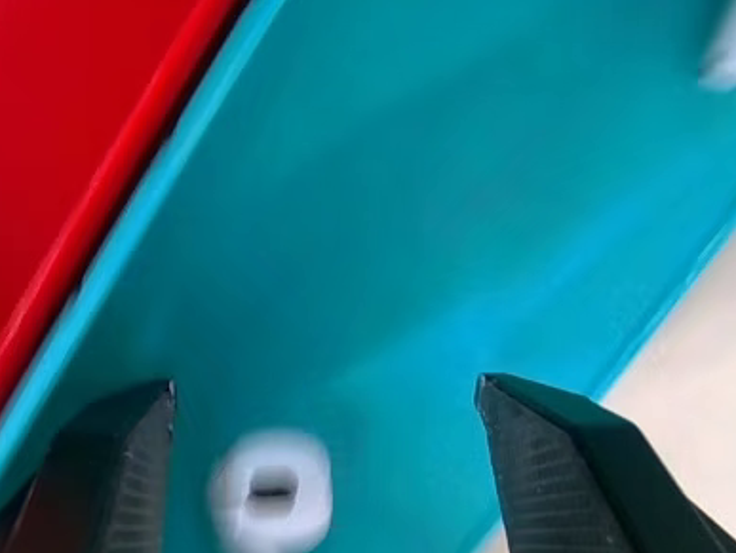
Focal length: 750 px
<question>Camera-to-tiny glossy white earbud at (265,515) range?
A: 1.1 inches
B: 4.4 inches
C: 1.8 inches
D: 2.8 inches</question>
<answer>B: 4.4 inches</answer>
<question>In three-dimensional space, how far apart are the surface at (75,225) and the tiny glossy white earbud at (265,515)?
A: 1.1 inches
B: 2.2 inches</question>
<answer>B: 2.2 inches</answer>
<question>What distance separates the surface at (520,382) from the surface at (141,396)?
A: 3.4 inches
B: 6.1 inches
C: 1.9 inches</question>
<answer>C: 1.9 inches</answer>
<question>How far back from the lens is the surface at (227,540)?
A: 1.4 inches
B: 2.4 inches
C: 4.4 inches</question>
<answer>C: 4.4 inches</answer>
